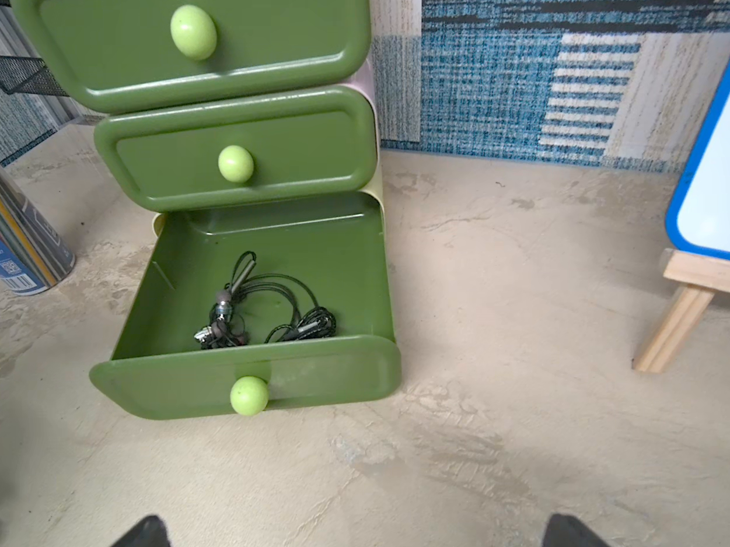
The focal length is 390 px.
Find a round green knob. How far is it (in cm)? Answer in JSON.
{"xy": [191, 24], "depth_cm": 21.8}
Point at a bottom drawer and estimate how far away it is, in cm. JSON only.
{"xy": [315, 238], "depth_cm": 40.1}
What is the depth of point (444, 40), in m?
0.428
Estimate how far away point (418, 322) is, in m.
0.326
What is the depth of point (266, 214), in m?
0.414
